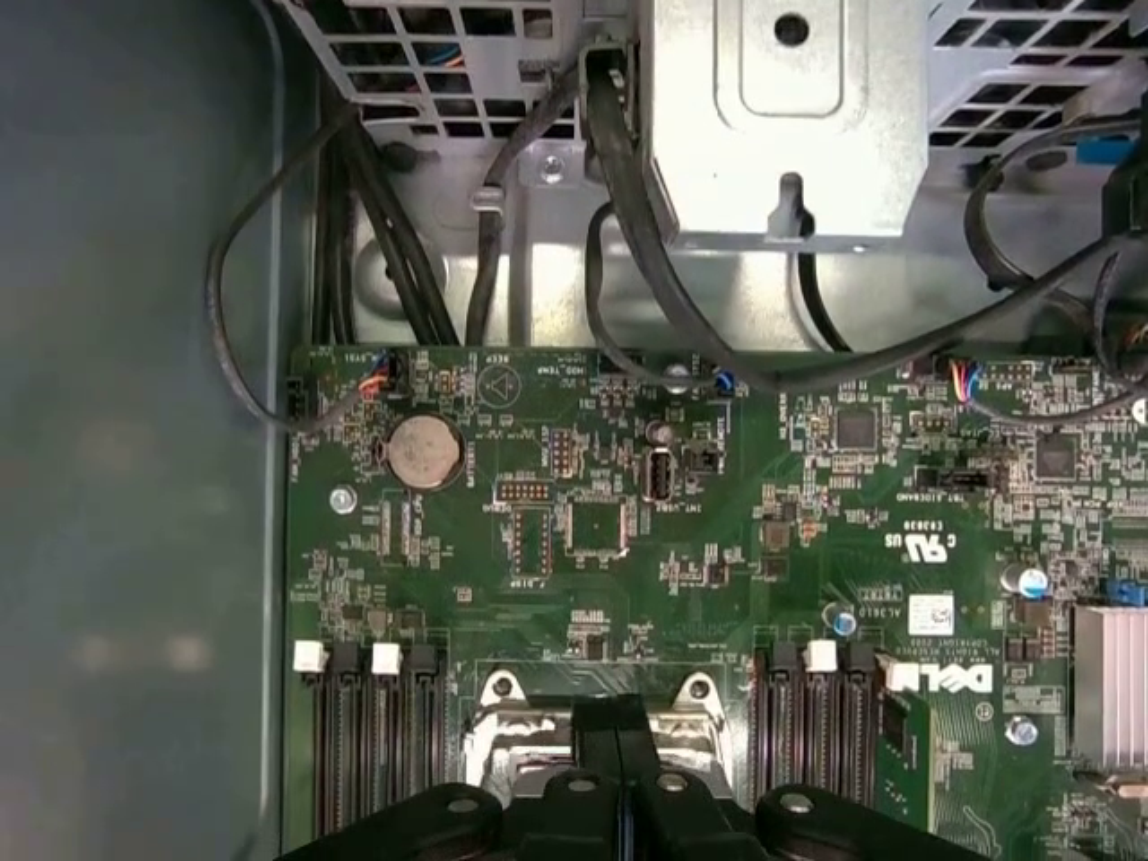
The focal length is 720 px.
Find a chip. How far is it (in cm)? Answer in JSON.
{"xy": [1053, 449], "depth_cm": 20.3}
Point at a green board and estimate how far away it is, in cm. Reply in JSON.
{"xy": [623, 533], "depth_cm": 20.3}
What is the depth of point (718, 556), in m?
0.203
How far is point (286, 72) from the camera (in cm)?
19.7
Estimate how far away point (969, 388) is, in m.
0.185
